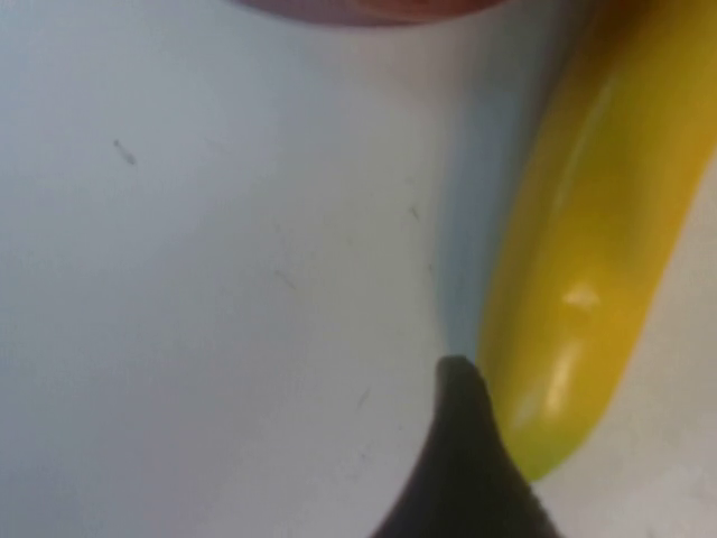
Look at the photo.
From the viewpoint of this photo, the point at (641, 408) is 18 centimeters away.
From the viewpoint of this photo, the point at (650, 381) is 18 centimeters away.
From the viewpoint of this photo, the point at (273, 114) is 19 centimeters away.
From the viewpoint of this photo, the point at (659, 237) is 16 centimeters away.
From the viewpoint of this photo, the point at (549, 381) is 16 centimeters away.
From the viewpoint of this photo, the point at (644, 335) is 18 centimeters away.
